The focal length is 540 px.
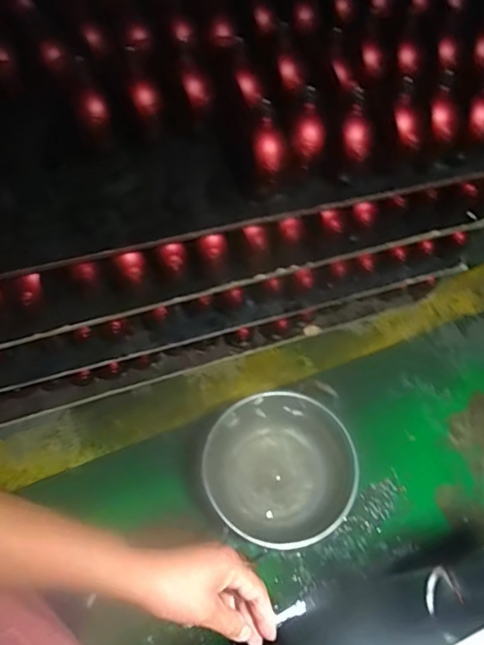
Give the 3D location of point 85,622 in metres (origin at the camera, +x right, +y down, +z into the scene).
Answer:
(-0.332, 0.635, 1.112)

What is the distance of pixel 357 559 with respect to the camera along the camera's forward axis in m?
1.232

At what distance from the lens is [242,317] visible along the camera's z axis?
4.043 feet

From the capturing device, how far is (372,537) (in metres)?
1.269

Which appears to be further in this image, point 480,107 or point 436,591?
point 480,107

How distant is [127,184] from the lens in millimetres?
925

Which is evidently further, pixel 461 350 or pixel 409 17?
pixel 461 350

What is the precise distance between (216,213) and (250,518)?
674 mm

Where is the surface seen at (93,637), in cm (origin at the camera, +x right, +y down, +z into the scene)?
(-31.6, 67.0, 111.8)

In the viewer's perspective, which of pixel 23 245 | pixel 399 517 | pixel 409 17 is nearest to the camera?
pixel 23 245

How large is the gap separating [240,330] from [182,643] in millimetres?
706

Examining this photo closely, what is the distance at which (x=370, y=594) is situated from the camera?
1206 millimetres

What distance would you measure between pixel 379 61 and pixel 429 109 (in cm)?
15.1

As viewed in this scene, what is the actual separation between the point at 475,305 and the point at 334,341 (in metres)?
0.447

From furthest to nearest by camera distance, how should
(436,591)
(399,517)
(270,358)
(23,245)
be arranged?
(270,358) → (399,517) → (23,245) → (436,591)

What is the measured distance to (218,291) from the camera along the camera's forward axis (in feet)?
3.495

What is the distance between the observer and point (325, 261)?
1.108 meters

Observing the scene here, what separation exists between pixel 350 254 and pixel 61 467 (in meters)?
0.847

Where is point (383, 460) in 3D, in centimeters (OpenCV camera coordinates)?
(37.0, 36.2, 138.1)

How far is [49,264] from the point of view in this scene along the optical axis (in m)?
0.858

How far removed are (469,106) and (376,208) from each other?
8.84 inches

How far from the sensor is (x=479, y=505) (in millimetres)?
1298
